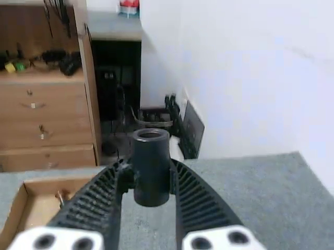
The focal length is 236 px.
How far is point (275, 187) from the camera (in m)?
0.490
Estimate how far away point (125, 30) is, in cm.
124.6
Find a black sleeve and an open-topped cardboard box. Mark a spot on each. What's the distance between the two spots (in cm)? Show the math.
Black sleeve: at (152, 157), depth ≈ 11.5 cm
Open-topped cardboard box: at (15, 207), depth ≈ 41.5 cm
Difference across the image ≈ 28.9 cm
Depth difference = 41.5 - 11.5 = 30.0 cm
Distance = √(difference across the image² + depth difference²) = √(28.9² + 30.0²) = 41.7 cm
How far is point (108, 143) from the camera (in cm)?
151.8
